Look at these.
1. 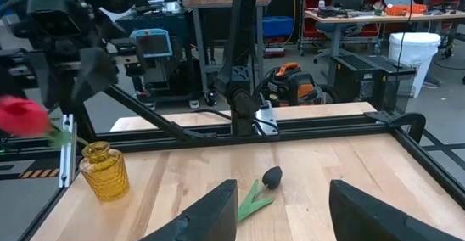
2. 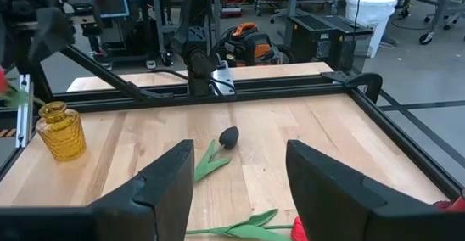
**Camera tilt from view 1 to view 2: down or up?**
Down

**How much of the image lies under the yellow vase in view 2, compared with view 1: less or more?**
More

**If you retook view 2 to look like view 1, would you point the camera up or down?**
Up

